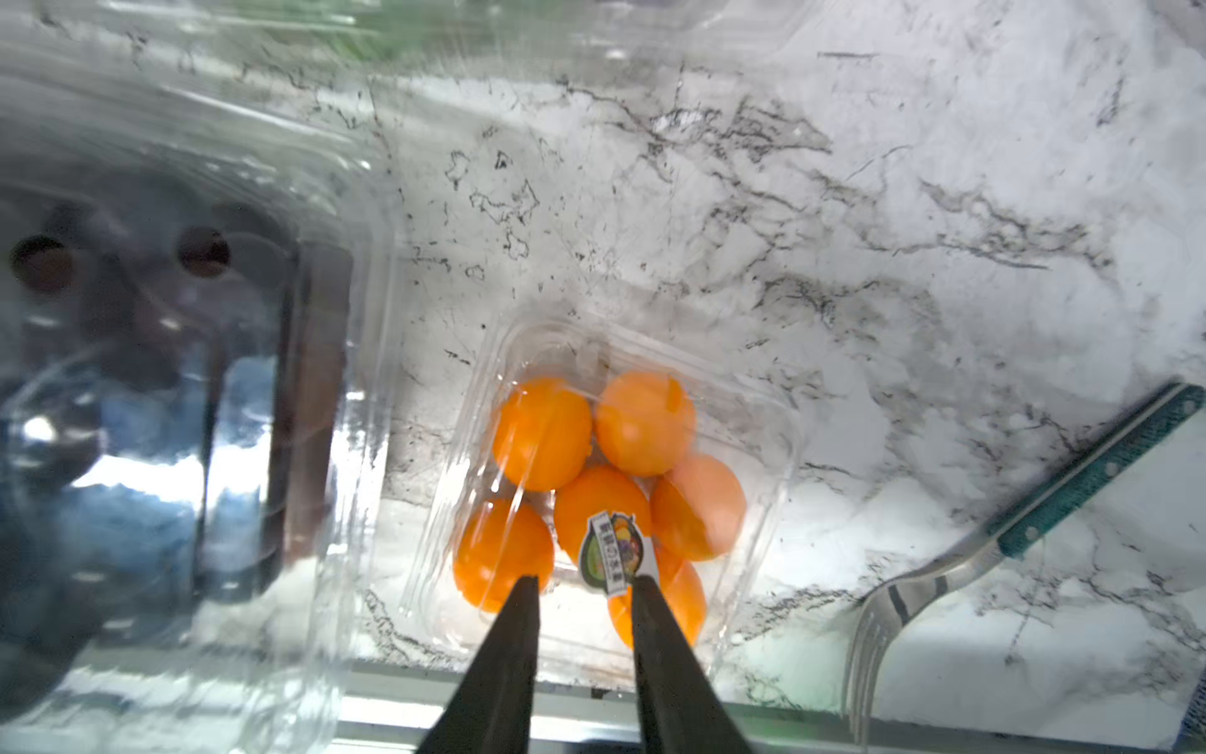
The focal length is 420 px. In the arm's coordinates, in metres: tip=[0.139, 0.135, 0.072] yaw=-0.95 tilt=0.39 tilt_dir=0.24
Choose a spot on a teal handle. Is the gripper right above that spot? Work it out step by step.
Teal handle: at (1027, 529)
Going straight down, the gripper lands at: (571, 521)
Gap right in the picture ≈ 0.205 m
Gap up in the picture ≈ -0.026 m
Picture right, in the arm's axes = (cos(yaw), sin(yaw)) = (cos(-0.95), sin(-0.95)) = (0.582, -0.813)
Picture up, in the arm's axes = (-sin(yaw), cos(yaw)) = (0.813, 0.582)
Move = gap right × picture right + gap up × picture up = 0.205 × (0.582, -0.813) + (-0.026) × (0.813, 0.582) = (0.098, -0.182) m
Goal = tip + move = (0.139, 0.135) + (0.098, -0.182) = (0.237, -0.047) m
Length of the move = √(0.098² + (-0.182)²) = 0.207 m
Lined up (within 0.02 m)? 0.207 ≥ 0.02, so no
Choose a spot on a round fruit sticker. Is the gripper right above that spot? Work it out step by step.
Round fruit sticker: at (617, 551)
Going straight down, the gripper lands at: (571, 521)
Gap right in the picture ≈ 0.014 m
Gap up in the picture ≈ -0.008 m
Picture right, in the arm's axes = (cos(yaw), sin(yaw)) = (cos(-0.95), sin(-0.95)) = (0.582, -0.813)
Picture up, in the arm's axes = (-sin(yaw), cos(yaw)) = (0.813, 0.582)
Move = gap right × picture right + gap up × picture up = 0.014 × (0.582, -0.813) + (-0.008) × (0.813, 0.582) = (0.002, -0.016) m
Goal = tip + move = (0.139, 0.135) + (0.002, -0.016) = (0.141, 0.119) m
Length of the move = √(0.002² + (-0.016)²) = 0.016 m
Lined up (within 0.02 m)? 0.016 < 0.02, so yes
